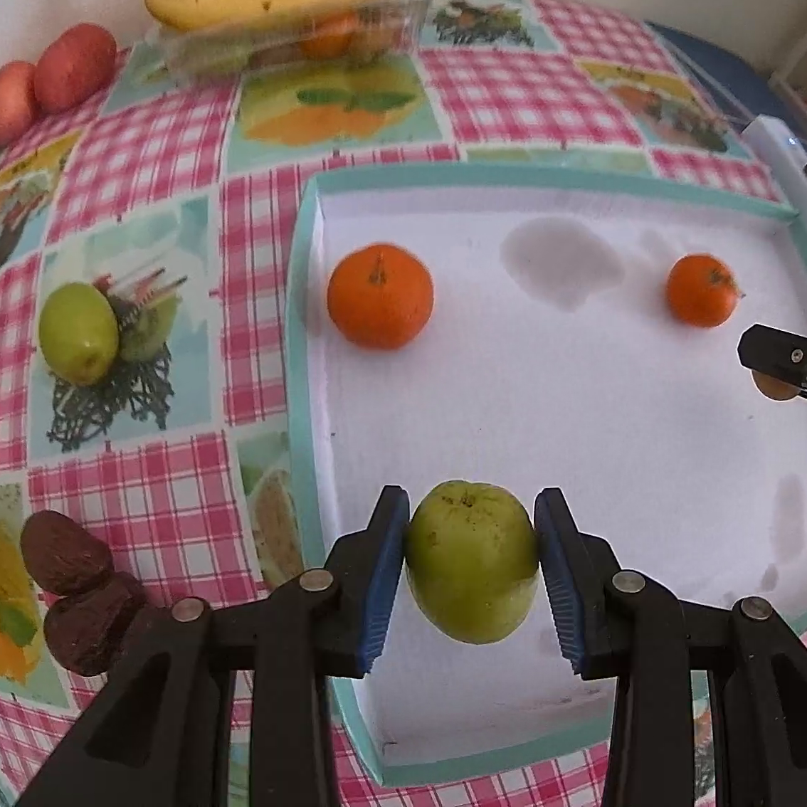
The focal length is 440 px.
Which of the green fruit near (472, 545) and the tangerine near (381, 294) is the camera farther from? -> the tangerine
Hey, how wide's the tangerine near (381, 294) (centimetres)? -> 3.8cm
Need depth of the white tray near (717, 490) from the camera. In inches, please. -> 6.9in
